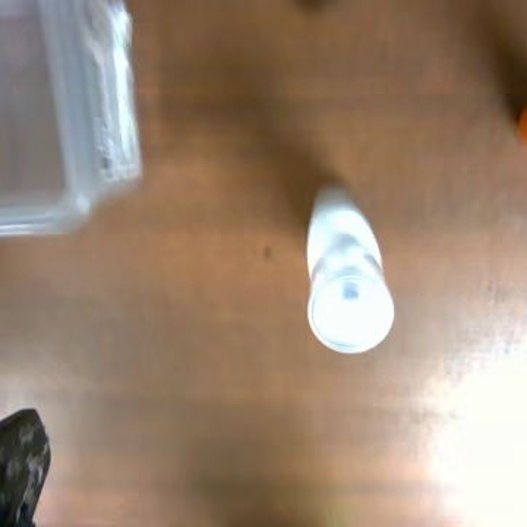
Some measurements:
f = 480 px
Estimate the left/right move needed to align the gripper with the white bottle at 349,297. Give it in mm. right by 26 mm
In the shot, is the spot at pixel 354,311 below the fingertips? no
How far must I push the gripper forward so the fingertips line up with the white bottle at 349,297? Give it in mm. 77 mm
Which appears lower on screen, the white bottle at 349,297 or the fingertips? the fingertips
